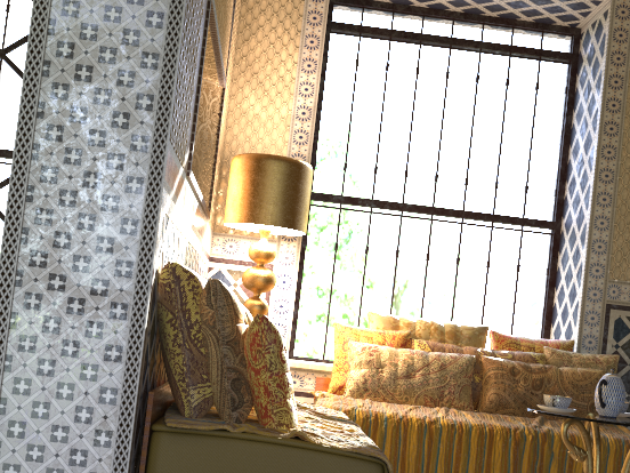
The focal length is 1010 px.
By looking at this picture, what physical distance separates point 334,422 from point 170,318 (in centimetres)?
180

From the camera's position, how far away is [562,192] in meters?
11.0

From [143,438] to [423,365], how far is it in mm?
3979

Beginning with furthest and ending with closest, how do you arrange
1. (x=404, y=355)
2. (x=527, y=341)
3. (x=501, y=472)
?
(x=527, y=341) > (x=404, y=355) > (x=501, y=472)

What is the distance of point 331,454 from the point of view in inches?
200

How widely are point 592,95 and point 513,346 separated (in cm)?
279

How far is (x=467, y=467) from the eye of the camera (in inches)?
329

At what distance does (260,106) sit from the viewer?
9.91 metres

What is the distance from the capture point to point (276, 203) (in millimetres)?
8684

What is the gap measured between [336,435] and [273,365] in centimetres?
58

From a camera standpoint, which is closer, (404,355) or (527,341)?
(404,355)

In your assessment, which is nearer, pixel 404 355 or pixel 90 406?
pixel 90 406

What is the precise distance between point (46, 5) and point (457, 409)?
5.55m

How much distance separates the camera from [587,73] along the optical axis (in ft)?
35.2

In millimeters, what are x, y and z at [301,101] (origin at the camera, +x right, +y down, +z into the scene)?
(-128, -1314, 9936)

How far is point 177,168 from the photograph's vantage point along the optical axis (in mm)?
5678

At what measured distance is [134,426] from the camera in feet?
15.3

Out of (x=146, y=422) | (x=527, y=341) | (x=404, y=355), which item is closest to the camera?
(x=146, y=422)

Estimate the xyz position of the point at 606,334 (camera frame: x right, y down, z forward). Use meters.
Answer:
(2.87, 0.96, 9.88)

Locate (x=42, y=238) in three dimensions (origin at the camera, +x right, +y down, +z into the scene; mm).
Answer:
(-1266, 10, 4720)

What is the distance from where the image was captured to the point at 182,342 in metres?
5.32

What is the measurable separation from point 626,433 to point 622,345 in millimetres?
1320

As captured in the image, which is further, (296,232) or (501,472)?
(296,232)
